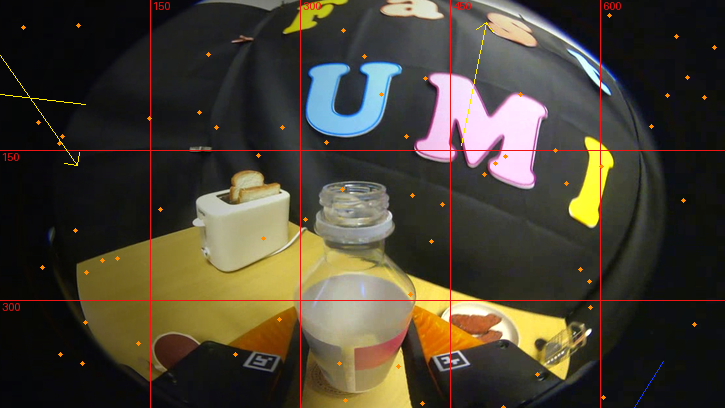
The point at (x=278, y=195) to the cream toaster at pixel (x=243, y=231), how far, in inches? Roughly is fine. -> 5 inches
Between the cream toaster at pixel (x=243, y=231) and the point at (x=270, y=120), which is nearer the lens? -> the cream toaster at pixel (x=243, y=231)
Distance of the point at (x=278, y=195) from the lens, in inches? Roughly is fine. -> 18 inches
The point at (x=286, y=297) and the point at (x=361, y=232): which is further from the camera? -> the point at (x=286, y=297)
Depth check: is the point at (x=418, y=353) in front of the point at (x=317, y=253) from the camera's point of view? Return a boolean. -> true
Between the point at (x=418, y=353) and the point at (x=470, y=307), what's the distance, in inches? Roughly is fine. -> 16 inches
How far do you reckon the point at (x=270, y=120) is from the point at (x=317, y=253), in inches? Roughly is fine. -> 23 inches
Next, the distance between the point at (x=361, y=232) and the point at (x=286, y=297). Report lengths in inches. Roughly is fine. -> 14 inches
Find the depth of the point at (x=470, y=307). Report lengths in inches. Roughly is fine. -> 14 inches
